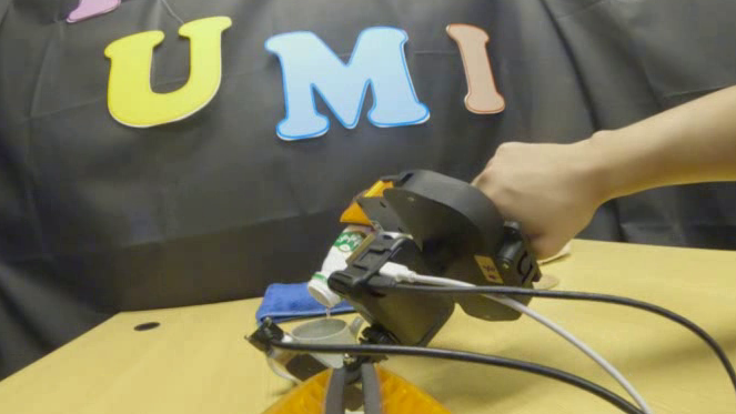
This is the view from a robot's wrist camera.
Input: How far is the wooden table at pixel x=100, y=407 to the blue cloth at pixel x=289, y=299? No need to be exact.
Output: ~41 cm
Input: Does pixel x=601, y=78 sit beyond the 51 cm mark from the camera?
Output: yes
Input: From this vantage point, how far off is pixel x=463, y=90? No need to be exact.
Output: ~92 cm
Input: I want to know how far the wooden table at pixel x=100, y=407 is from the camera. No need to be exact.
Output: ~26 cm
